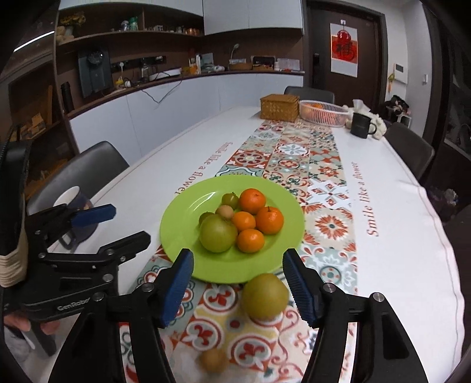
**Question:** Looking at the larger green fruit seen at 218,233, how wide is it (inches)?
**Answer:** Looks like 1.9 in.

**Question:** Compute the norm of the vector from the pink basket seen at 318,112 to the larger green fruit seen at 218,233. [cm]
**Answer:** Straight line: 72.5 cm.

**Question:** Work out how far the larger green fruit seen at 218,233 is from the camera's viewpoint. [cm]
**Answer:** 21.6 cm.

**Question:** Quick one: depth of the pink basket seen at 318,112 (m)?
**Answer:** Its depth is about 0.666 m.

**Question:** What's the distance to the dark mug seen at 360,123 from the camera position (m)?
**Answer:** Close to 0.568 m.

